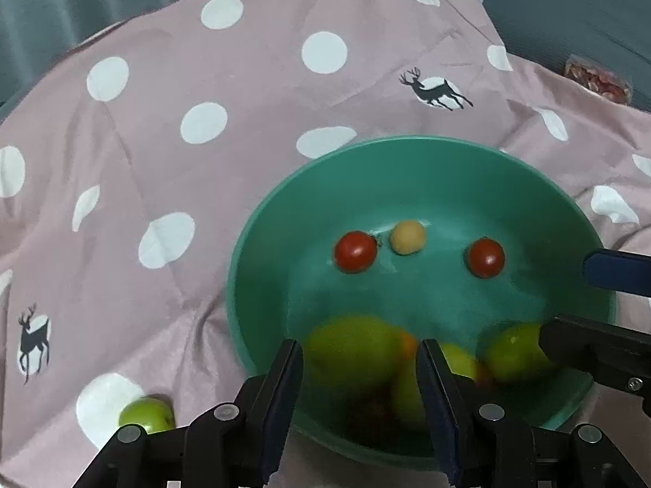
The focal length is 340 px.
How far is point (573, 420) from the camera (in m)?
0.145
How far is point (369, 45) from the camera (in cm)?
42.8
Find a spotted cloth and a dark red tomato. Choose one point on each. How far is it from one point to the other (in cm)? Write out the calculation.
Spotted cloth: pixel (105, 208), depth: about 32.1 cm
Dark red tomato: pixel (356, 248), depth: about 23.7 cm
Gap in the image plane: about 31.0 cm
Depth gap = 32.1 - 23.7 = 8.4 cm
Total distance = sqrt(gap in the image plane^2 + depth gap^2) = sqrt(31.0^2 + 8.4^2) = 32.1 cm
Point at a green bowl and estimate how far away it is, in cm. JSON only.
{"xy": [466, 190], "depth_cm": 23.7}
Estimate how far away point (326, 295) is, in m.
0.233
